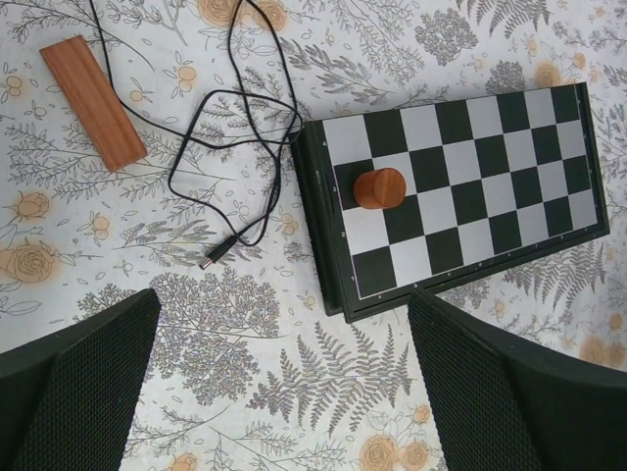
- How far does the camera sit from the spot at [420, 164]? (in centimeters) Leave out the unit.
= 35.8
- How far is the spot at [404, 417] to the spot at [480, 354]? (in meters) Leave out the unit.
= 0.333
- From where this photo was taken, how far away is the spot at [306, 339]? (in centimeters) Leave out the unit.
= 35.5
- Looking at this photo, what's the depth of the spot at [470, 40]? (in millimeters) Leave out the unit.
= 430
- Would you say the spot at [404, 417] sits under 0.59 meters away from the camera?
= Yes.
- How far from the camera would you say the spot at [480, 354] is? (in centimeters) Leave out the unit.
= 9.6
